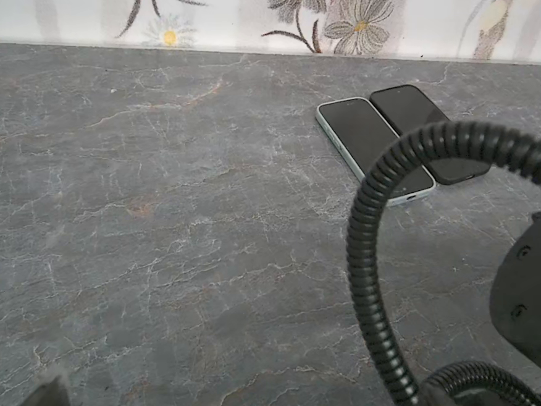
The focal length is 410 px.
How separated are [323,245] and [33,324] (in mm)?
247

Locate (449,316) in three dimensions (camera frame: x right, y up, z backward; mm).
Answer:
(146, -86, -364)

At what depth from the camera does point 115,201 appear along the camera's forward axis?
38.7cm

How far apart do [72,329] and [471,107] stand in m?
0.526

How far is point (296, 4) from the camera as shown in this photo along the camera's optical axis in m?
0.584

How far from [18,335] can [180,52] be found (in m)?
0.388

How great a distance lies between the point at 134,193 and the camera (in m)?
0.396

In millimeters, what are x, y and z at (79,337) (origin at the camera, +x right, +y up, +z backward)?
(-143, -93, -308)

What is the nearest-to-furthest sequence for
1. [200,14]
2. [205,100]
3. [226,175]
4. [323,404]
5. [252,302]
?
[323,404] < [252,302] < [226,175] < [205,100] < [200,14]

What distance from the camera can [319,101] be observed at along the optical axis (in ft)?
1.733

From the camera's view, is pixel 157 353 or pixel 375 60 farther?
pixel 375 60

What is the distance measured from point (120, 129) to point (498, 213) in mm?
410

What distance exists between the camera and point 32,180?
38.7cm

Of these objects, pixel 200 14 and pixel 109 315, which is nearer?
pixel 109 315

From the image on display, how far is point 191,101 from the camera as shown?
1.622ft

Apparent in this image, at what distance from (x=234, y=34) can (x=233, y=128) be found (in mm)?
201

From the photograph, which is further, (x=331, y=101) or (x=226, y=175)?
(x=331, y=101)

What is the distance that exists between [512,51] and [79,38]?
682 millimetres

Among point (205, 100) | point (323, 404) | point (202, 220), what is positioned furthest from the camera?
point (205, 100)

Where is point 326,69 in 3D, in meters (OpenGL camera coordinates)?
(0.077, 0.176, -0.573)

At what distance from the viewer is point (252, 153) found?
1.483 feet

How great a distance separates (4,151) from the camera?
0.405 metres

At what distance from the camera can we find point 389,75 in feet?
1.917
